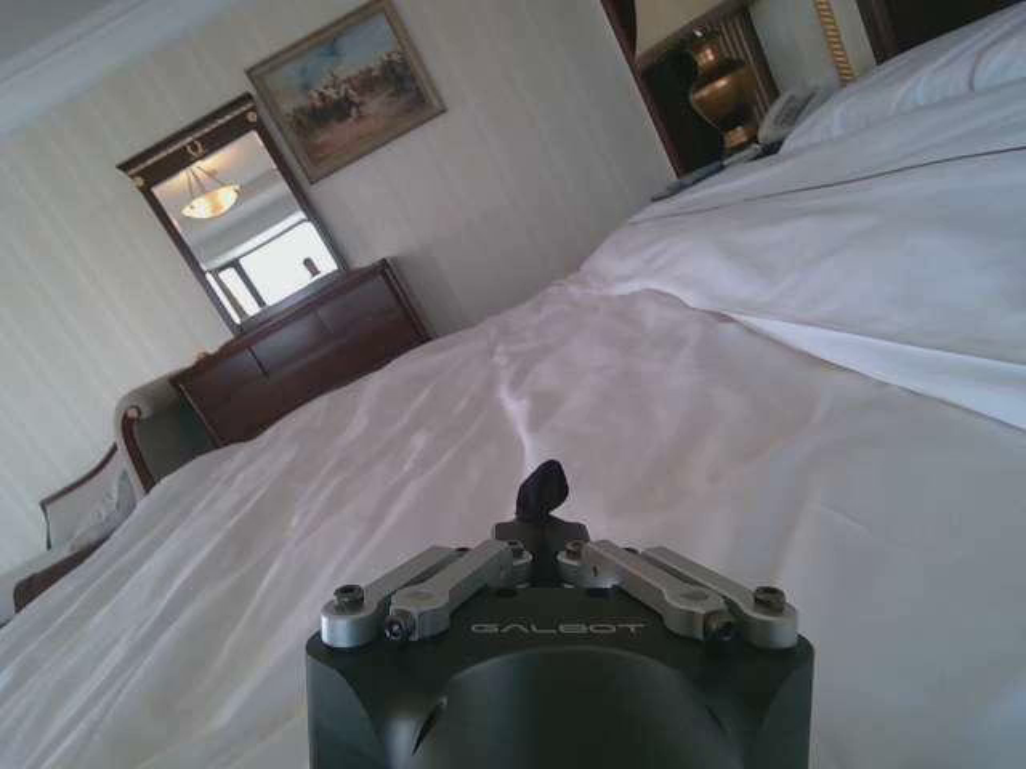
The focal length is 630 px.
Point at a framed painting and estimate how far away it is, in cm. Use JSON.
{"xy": [347, 88], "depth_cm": 304.2}
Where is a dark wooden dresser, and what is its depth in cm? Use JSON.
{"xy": [358, 324], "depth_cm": 286.5}
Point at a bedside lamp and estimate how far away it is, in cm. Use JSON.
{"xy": [722, 95], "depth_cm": 202.8}
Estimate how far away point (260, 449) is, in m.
1.248
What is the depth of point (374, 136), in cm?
310.5
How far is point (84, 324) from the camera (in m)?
3.129
